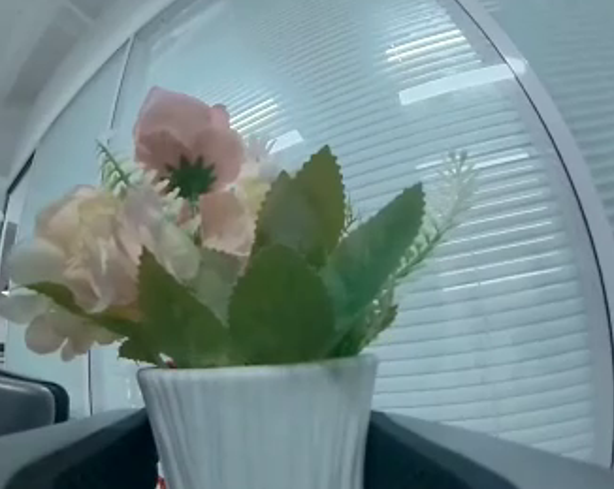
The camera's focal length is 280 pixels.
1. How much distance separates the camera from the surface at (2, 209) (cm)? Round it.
165
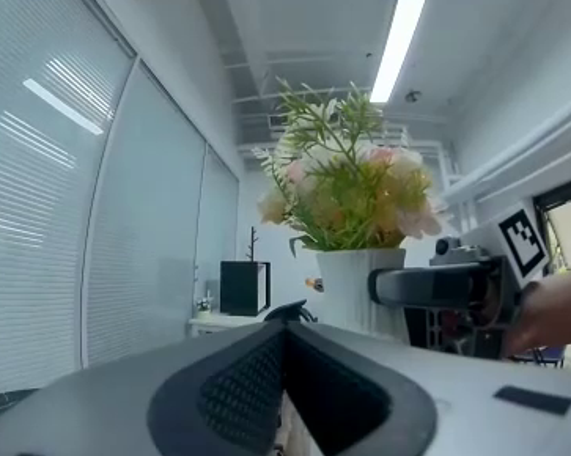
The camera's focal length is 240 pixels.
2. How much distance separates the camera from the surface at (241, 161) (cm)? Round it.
329
